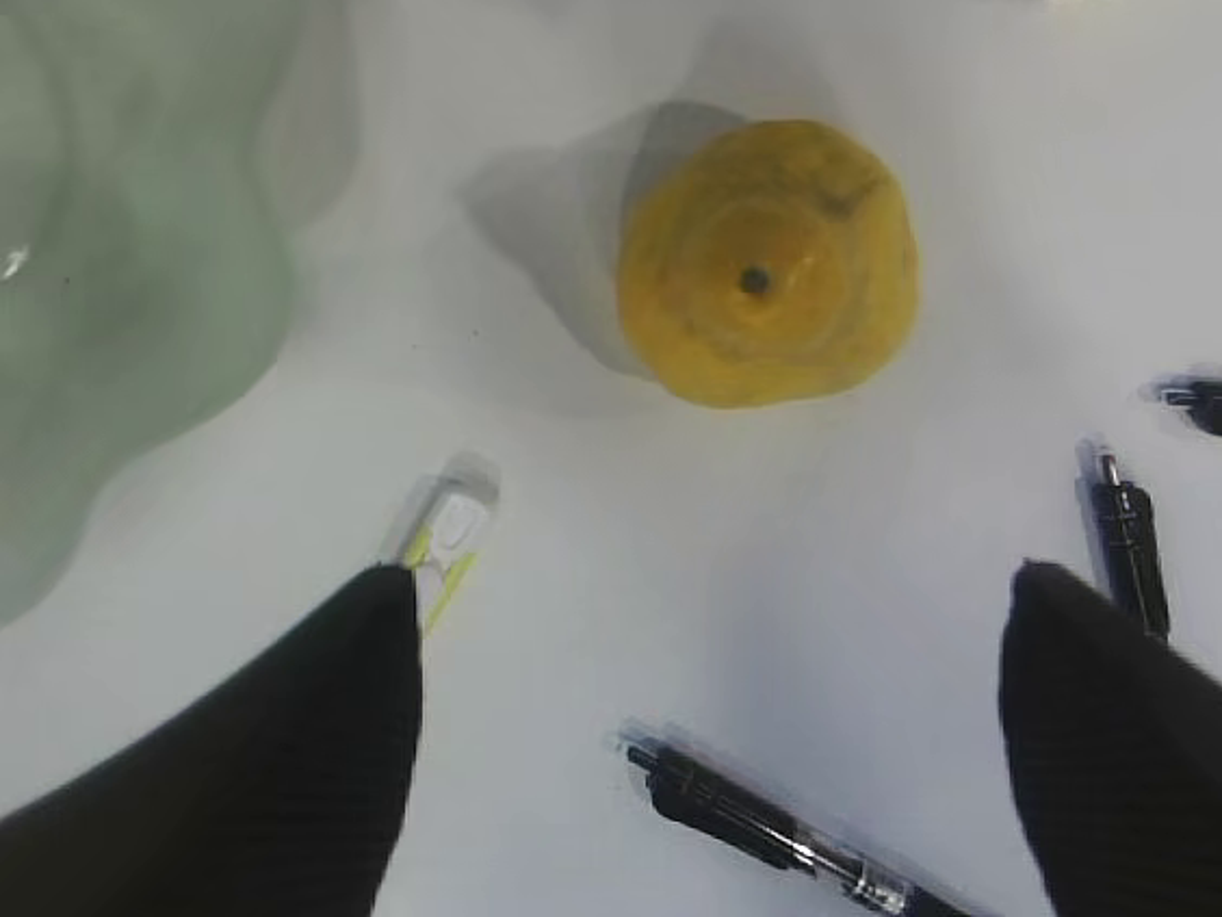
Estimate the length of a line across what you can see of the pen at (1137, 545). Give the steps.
True size ≈ 1.5 cm
Edge pixels: (1103, 551), (1156, 542)
Size in pixels = √((1156 - 1103)² + (551 - 542)²) = 54 px
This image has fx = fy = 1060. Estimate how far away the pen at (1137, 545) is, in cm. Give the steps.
Depth = focal length × true size / size in pixels = 1060 × 1.5 / 54 = 29.4 cm
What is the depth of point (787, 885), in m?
0.301
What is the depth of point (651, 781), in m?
0.284
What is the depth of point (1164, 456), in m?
0.316
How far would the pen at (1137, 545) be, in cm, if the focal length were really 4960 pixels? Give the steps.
Depth = focal length × true size / size in pixels = 4960 × 1.5 / 54 = 137.8 cm
